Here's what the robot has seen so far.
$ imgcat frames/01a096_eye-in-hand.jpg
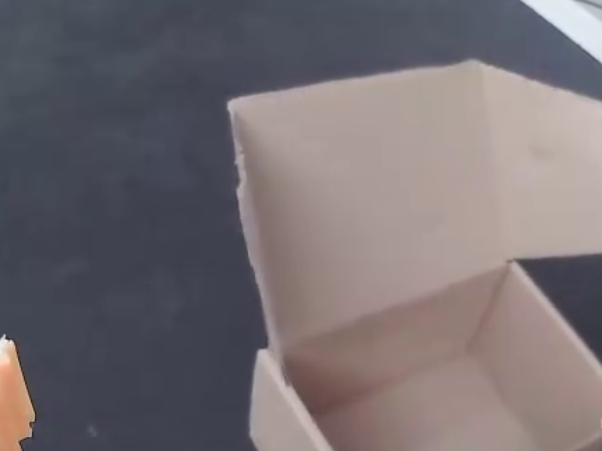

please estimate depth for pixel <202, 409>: About 462 mm.
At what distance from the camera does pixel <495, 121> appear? About 431 mm.
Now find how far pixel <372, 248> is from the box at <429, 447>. About 143 mm.
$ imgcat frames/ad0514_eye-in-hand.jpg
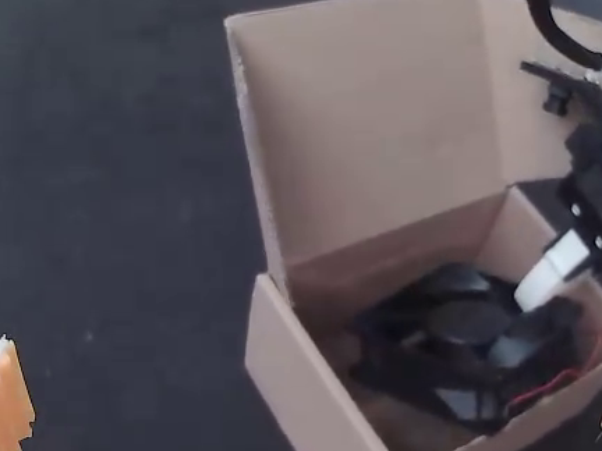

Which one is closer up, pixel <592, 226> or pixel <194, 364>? Pixel <592, 226>.
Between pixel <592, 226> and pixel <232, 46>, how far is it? About 186 mm.
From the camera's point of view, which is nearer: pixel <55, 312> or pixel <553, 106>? Pixel <553, 106>.
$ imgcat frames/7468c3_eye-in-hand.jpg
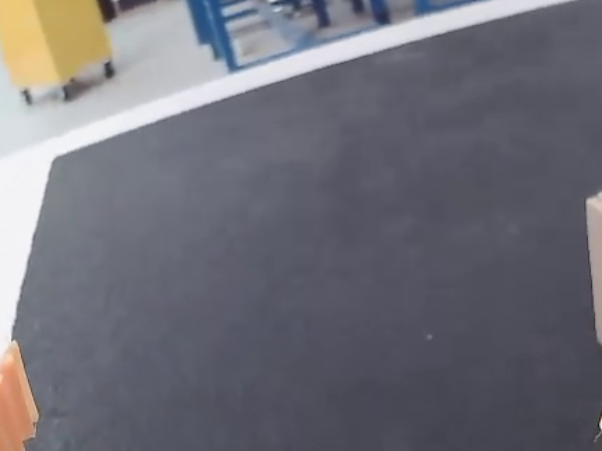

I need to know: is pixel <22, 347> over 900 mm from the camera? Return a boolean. False
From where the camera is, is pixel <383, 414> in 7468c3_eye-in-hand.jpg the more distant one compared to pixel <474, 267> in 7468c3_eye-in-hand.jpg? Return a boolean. False
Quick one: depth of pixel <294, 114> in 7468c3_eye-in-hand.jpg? About 853 mm.
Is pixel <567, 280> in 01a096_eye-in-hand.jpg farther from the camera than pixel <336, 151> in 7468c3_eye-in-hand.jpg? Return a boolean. False
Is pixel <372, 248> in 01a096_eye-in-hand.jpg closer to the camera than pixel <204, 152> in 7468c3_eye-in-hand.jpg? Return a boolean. True
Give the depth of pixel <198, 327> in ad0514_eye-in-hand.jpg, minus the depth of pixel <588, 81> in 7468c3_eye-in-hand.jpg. -262 mm.
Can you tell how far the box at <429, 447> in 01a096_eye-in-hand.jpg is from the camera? About 459 mm.
